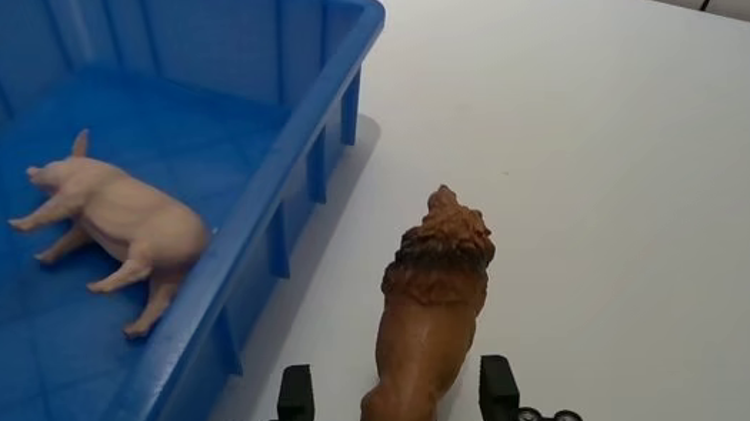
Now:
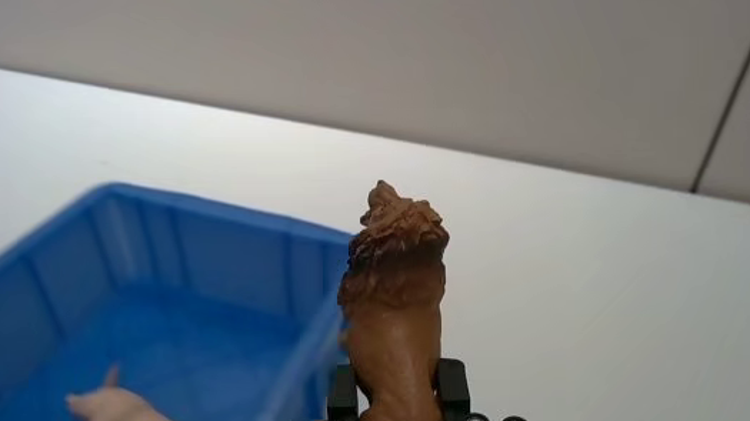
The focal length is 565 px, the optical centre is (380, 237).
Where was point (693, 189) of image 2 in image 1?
[703, 7]
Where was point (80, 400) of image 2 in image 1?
[44, 170]
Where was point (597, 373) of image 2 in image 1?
[611, 169]
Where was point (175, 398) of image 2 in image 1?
[154, 179]
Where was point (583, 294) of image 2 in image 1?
[593, 97]
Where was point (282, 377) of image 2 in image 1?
[293, 123]
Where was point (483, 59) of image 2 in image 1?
out of view
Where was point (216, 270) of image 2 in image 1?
[192, 45]
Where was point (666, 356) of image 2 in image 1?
[678, 156]
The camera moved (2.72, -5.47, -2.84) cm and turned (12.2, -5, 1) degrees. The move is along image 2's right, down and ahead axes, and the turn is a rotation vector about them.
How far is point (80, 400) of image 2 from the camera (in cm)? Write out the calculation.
Same point in image 1: (44, 170)
Lens distortion: small
Without the rotation = (44, 170) rotated by (-12.2, 5, -1) degrees = (108, 296)
Disparity in y = 296 - 400 = -104 px
Pixels from centre = 296 - 237 = 59 px
Depth = (focal length * move down - pixels from centre * move ahead) / disparity = (565 * (-5.47) - 59 * (-2.84)) / (-104) = (-3090.55 - (-167.56)) / (-104) = -2922.99 / (-104) = 28.1 cm
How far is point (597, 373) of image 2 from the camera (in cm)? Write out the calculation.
Same point in image 1: (611, 169)
Lens distortion: small
Without the rotation = (611, 169) rotated by (-12.2, 5, -1) degrees = (670, 285)
Disparity in y = 285 - 373 = -88 px
Pixels from centre = 285 - 237 = 48 px
Depth = (focal length * move down - pixels from centre * move ahead) / disparity = (565 * (-5.47) - 48 * (-2.84)) / (-88) = (-3090.55 - (-136.32)) / (-88) = -2954.23 / (-88) = 33.6 cm
